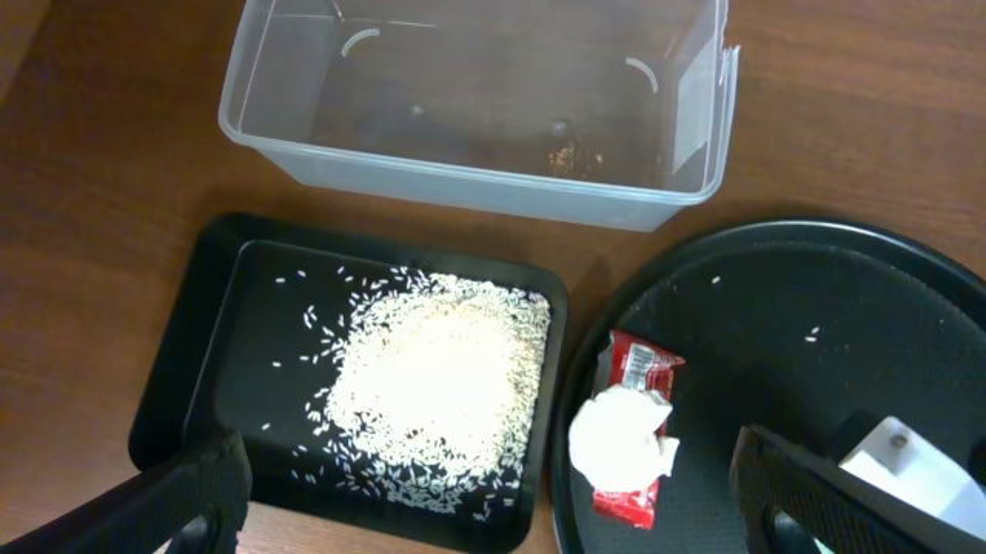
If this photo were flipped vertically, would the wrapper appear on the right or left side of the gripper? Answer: right
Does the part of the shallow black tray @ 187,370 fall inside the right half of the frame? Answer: no
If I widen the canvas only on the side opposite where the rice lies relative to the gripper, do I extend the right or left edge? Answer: right
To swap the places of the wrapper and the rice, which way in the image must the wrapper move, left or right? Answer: left
